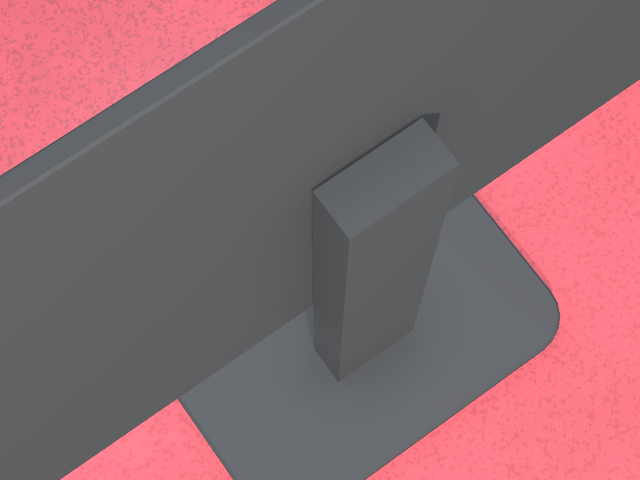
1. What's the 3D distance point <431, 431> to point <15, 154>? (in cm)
Best guess: 31.2 cm.
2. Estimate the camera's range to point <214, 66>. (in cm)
Somewhere near 37.9 cm.
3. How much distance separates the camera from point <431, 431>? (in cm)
I'd say 77.6 cm.
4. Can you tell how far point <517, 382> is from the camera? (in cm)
78.8 cm from the camera.
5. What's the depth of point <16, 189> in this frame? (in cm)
Around 36.7 cm.
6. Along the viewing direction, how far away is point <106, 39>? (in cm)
I'd estimate 85.8 cm.
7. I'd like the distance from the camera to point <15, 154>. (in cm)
83.3 cm.
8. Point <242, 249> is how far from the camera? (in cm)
Depth: 53.9 cm.
